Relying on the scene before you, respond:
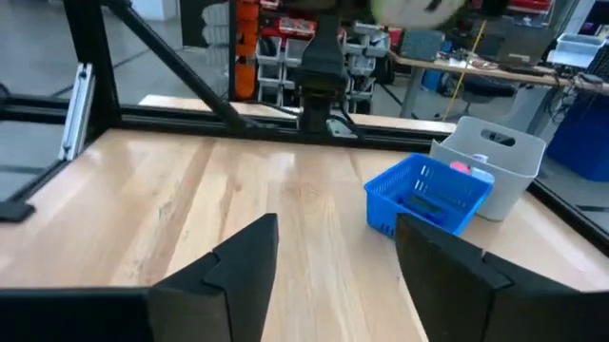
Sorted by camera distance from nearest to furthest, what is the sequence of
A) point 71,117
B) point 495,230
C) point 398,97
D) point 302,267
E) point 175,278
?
point 175,278 → point 302,267 → point 495,230 → point 71,117 → point 398,97

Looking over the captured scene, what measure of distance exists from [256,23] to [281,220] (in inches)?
89.70

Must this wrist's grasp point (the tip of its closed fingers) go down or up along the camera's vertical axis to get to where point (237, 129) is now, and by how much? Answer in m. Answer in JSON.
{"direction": "up", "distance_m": 0.094}

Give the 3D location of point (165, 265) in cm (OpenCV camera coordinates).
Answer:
(-13.8, 9.1, 29.9)

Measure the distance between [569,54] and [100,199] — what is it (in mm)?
2930

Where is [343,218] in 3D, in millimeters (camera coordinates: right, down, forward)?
(48, 59, 397)

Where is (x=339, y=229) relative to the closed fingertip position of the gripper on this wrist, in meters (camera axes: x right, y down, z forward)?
(0.030, 0.051, 0.267)

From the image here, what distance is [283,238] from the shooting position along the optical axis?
13.82 inches

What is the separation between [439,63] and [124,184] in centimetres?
213.2

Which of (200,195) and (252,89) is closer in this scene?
(200,195)

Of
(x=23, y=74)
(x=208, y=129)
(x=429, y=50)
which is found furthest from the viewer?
(x=23, y=74)

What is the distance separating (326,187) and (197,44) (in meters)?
4.200

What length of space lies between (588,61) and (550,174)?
94.2 centimetres

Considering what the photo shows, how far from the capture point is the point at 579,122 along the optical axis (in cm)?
262.7

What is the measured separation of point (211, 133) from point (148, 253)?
277 millimetres

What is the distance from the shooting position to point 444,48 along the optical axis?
8.466 feet

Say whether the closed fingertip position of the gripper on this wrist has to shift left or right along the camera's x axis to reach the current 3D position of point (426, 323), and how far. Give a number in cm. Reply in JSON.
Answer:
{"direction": "right", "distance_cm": 2.2}

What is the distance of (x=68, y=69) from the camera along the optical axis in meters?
2.937

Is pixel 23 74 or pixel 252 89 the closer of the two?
pixel 252 89

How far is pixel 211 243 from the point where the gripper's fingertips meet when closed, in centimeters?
25.5

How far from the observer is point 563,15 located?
14.299 feet

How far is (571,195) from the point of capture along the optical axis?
91.59 inches

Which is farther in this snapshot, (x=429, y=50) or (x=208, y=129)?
(x=429, y=50)

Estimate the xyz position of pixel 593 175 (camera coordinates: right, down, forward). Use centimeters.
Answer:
(241.7, 2.5, 256.5)

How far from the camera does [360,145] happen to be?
577 millimetres

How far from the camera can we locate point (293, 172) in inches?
18.70

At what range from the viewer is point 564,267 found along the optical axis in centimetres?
36.8
